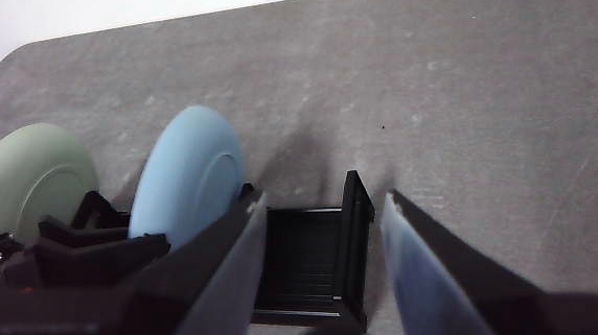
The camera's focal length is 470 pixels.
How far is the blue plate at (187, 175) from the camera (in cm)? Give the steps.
Real size ≈ 10.6 cm
Edge pixels: (166, 235), (221, 116)
Size in the image = √((221 - 166)² + (235 - 116)²) = 131 px
Distance from the camera = focal length · real size / size in the image = 470 · 10.6 / 131 = 38.0 cm
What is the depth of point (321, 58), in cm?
67.1
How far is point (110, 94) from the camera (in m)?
0.768
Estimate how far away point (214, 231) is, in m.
0.102
